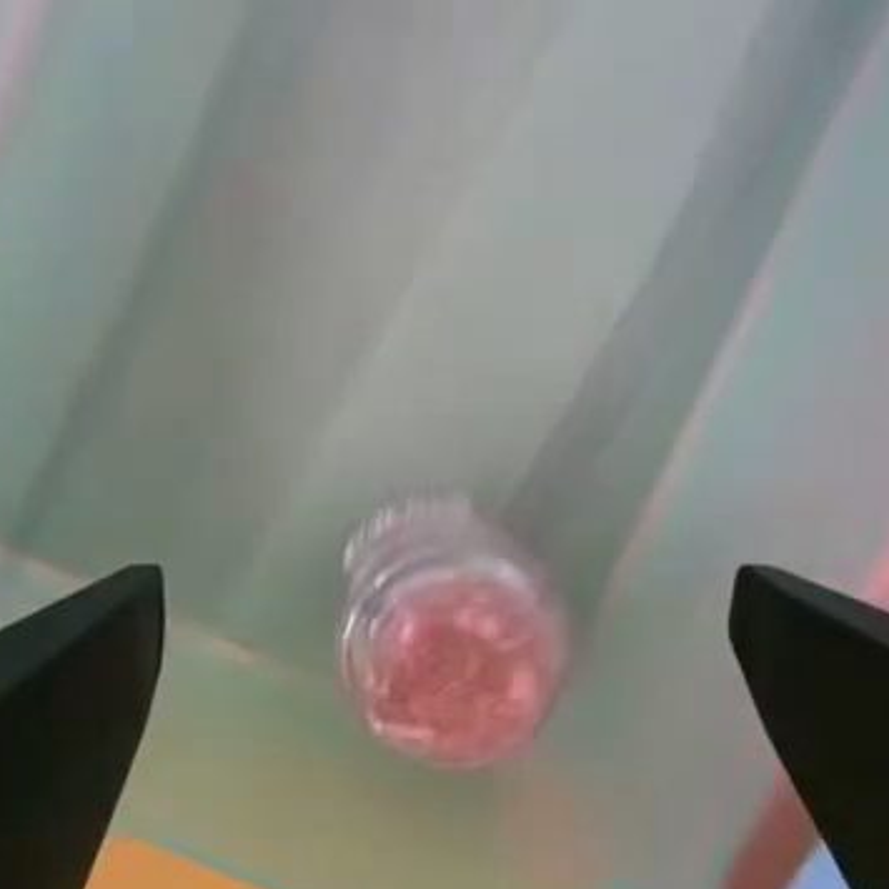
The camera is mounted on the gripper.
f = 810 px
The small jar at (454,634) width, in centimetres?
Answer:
3.7 centimetres wide.
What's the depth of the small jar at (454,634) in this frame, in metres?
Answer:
Close to 0.125 metres.
